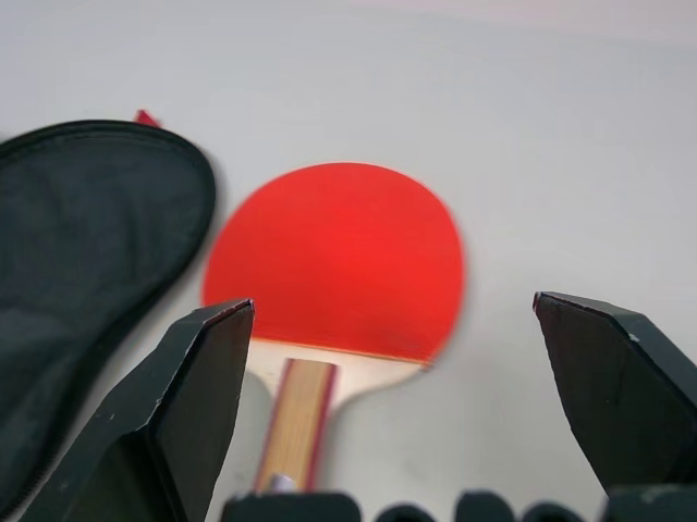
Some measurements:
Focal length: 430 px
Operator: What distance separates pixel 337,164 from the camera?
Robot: approx. 11.1 in
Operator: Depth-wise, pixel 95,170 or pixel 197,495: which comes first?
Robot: pixel 197,495
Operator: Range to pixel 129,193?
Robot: approx. 11.0 in
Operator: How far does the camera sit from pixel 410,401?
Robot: approx. 8.0 in
